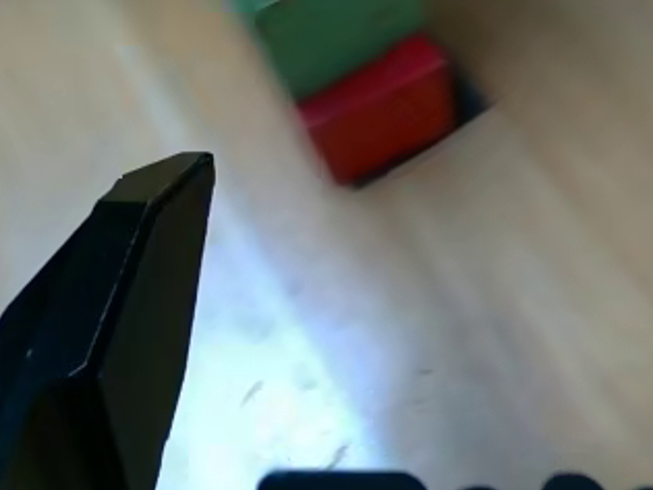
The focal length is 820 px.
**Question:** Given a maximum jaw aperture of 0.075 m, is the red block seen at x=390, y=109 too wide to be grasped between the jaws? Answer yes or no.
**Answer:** No

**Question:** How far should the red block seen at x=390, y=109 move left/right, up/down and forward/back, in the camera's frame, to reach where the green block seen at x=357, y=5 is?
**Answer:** Left 0.008 m / up 0.023 m / back 0.027 m

